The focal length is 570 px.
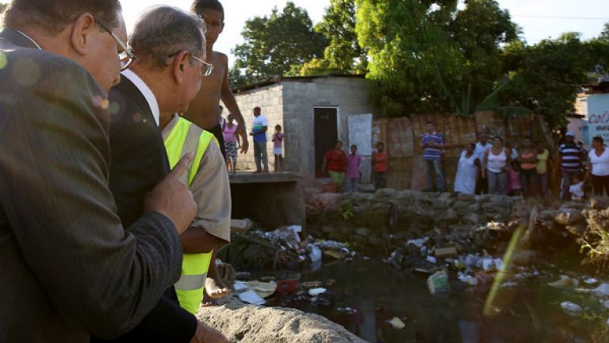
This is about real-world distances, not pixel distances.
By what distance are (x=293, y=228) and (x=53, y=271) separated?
1053 cm

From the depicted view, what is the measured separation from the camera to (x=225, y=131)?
11922mm

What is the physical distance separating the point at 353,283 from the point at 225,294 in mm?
5838

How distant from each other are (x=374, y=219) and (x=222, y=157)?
9993 mm

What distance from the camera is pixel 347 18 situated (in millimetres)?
18688

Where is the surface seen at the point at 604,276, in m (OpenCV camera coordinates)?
(4.45, 1.56, 8.40)

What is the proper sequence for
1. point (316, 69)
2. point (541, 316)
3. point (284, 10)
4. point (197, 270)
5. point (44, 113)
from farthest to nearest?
point (284, 10)
point (316, 69)
point (541, 316)
point (197, 270)
point (44, 113)

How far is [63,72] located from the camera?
961 millimetres

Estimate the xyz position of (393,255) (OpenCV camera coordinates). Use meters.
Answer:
(1.64, 1.54, 10.42)

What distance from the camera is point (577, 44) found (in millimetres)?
16969

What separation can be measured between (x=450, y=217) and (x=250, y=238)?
395 centimetres

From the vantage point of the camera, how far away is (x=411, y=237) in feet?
37.6

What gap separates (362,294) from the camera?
826cm

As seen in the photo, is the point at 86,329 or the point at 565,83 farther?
the point at 565,83

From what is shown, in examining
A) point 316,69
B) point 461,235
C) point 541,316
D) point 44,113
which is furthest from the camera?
point 316,69

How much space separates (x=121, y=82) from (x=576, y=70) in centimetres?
1715

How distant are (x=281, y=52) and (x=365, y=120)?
37.9 ft

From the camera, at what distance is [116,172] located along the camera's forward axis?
4.16ft

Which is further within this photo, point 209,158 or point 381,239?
point 381,239

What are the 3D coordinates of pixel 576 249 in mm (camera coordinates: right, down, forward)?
(4460, 1283, 9297)

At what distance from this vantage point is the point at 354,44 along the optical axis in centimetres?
1909

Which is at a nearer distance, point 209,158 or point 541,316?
point 209,158

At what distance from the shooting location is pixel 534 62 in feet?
54.4
